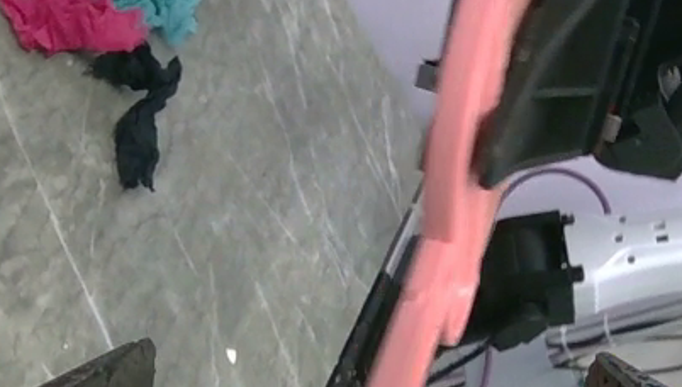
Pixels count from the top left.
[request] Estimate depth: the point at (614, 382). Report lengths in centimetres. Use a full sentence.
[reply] In camera coordinates, the point at (614, 382) has a depth of 12.0 centimetres.
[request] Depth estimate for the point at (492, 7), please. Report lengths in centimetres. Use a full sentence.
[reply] The distance from the camera to the point at (492, 7) is 18.6 centimetres.
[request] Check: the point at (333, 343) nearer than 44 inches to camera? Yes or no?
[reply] yes
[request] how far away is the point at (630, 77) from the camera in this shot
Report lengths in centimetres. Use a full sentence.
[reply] The z-distance from the camera to the point at (630, 77) is 26.4 centimetres.
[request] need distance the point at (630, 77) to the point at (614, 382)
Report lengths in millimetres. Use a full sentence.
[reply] The actual distance between the point at (630, 77) and the point at (614, 382) is close to 172 millimetres.
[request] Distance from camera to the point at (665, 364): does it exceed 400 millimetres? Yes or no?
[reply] yes
